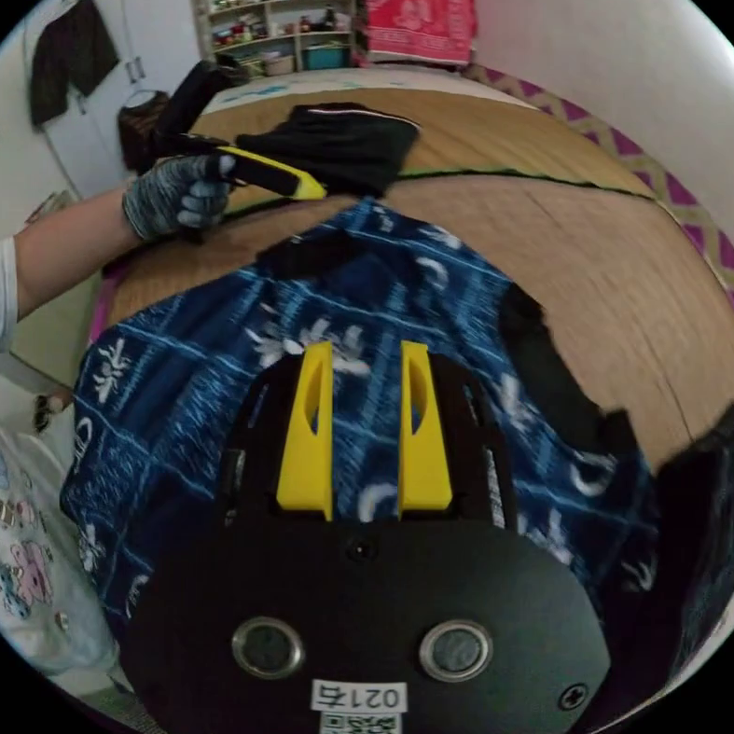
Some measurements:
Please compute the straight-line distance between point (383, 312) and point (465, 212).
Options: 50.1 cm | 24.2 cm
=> 24.2 cm
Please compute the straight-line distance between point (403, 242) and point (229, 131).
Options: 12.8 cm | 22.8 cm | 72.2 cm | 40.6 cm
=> 72.2 cm
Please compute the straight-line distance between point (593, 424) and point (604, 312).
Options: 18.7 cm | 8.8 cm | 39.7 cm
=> 18.7 cm
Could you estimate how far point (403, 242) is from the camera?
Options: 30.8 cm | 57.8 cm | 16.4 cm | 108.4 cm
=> 30.8 cm
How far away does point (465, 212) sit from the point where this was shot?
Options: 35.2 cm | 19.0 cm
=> 35.2 cm
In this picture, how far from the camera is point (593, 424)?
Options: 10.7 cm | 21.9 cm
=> 21.9 cm
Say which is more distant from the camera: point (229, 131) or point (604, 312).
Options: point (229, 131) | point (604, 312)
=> point (229, 131)
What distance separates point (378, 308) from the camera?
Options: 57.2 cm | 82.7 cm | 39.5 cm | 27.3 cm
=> 27.3 cm
